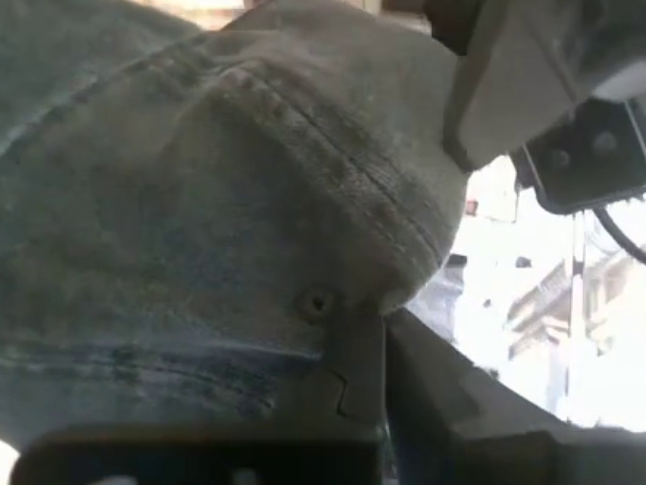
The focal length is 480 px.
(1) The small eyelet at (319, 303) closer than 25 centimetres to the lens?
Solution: Yes.
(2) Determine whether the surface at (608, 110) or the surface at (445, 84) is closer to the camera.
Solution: The surface at (445, 84).
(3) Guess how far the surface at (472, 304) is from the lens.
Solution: 454.4 centimetres.
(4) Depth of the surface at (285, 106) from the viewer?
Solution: 10.8 centimetres.
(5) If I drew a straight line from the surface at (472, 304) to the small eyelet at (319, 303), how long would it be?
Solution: 469.3 centimetres.
